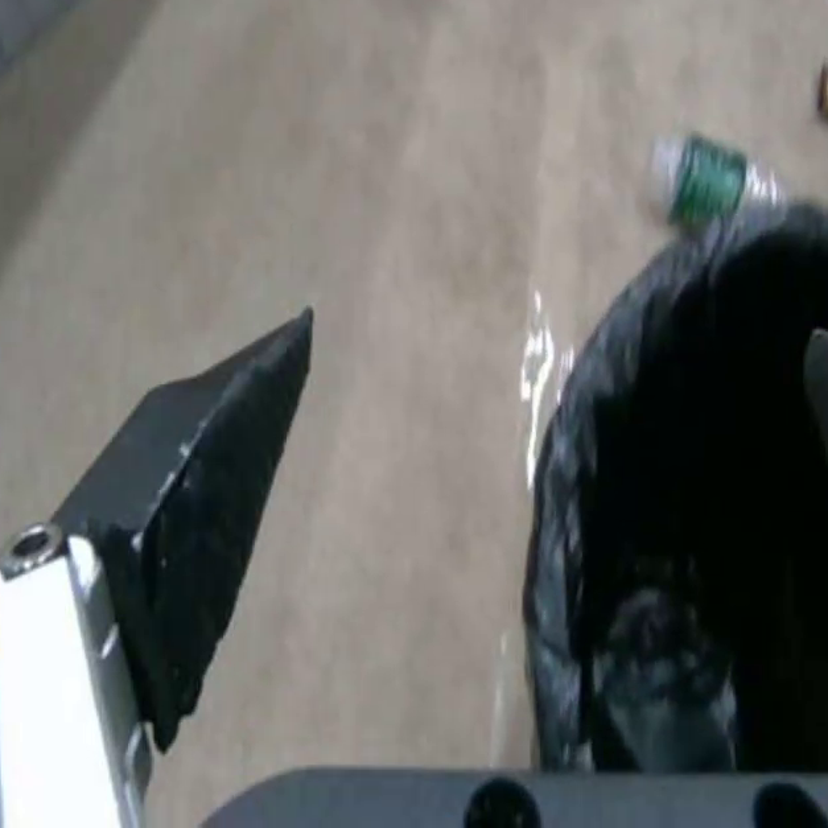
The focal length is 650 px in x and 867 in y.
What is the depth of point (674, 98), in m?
0.721
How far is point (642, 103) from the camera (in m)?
0.714
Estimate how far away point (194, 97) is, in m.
0.659
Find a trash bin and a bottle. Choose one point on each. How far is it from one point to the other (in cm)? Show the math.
Trash bin: at (717, 627), depth ≈ 41.8 cm
Bottle: at (704, 178), depth ≈ 59.5 cm
Difference in the image plane ≈ 25.9 cm
Depth difference = 59.5 - 41.8 = 17.7 cm
Total distance = sqrt(difference in the image plane^2 + depth difference^2) = sqrt(25.9^2 + 17.7^2) = 31.4 cm
